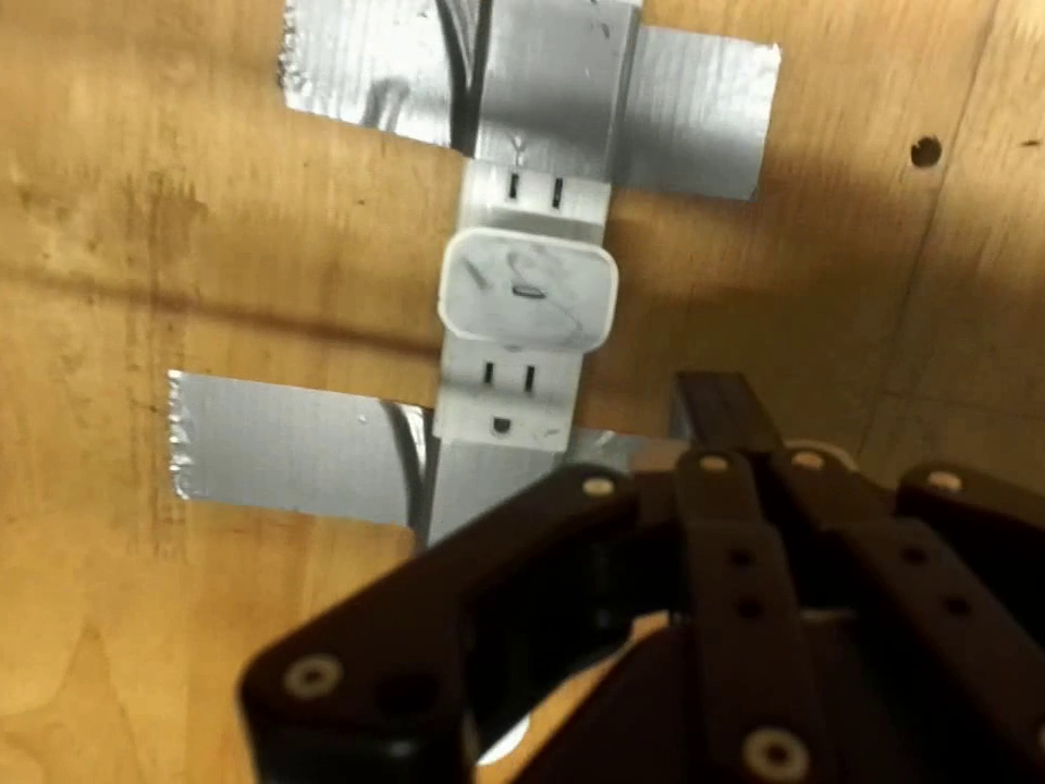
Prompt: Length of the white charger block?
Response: 4.2 cm or so.

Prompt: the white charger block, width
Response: Somewhere near 2.7 cm.

